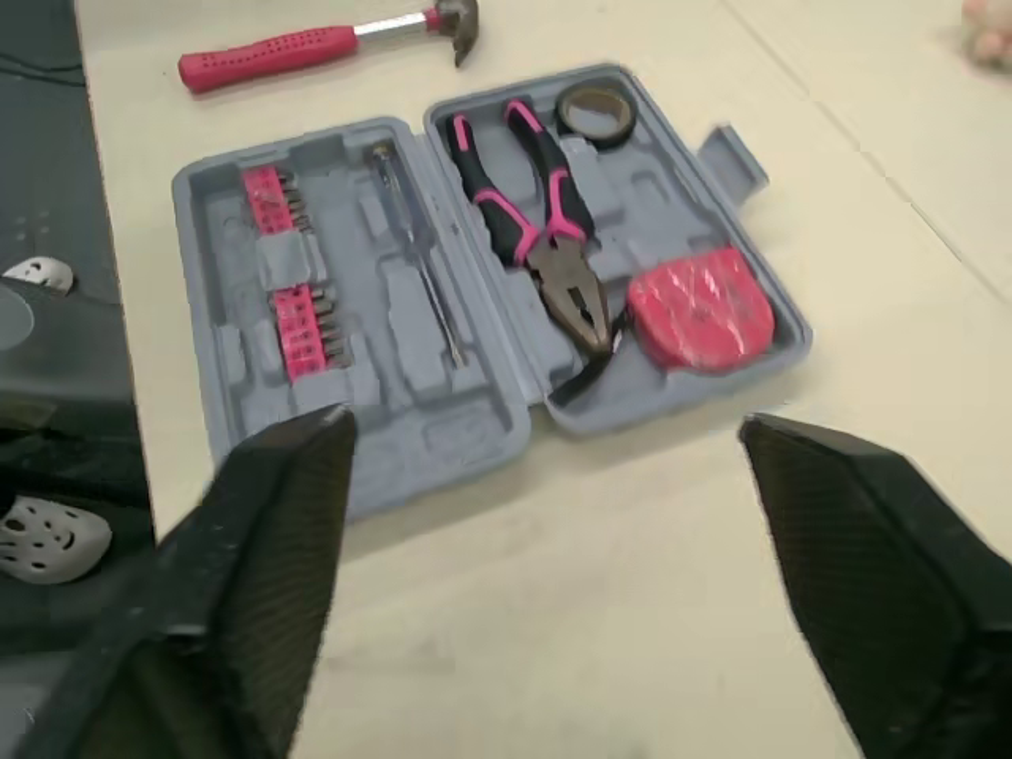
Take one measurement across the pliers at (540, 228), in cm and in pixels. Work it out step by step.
Real span ≈ 4.9 cm
Endpoints: (494, 250), (586, 208)
Apparent span = √((586 − 494)² + (250 − 208)²) = 101 px
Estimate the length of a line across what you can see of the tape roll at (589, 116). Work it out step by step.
Real span ≈ 4.2 cm
Endpoints: (557, 116), (636, 116)
Apparent span = 636 − 557 = 79 px
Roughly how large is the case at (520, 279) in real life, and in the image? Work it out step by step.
Real span ≈ 24.8 cm
Endpoints: (198, 358), (740, 226)
Apparent span = √((740 − 198)² + (358 − 226)²) = 558 px
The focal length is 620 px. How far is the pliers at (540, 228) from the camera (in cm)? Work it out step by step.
Distance = focal length × real span ÷ apparent span = 620 × 4.9 ÷ 101 = 30.1 cm
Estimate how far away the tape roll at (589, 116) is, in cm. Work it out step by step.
Distance = focal length × real span ÷ apparent span = 620 × 4.2 ÷ 79 = 33.0 cm
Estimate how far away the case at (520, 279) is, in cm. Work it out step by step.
Distance = focal length × real span ÷ apparent span = 620 × 24.8 ÷ 558 = 27.6 cm
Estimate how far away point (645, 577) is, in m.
0.231
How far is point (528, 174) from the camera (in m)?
0.313
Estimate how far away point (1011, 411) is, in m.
0.261
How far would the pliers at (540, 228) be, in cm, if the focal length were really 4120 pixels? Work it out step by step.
Distance = focal length × real span ÷ apparent span = 4120 × 4.9 ÷ 101 = 199.9 cm
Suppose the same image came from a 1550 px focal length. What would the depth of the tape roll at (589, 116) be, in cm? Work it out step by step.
Distance = focal length × real span ÷ apparent span = 1550 × 4.2 ÷ 79 = 82.4 cm
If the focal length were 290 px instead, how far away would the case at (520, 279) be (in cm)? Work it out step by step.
Distance = focal length × real span ÷ apparent span = 290 × 24.8 ÷ 558 = 12.9 cm
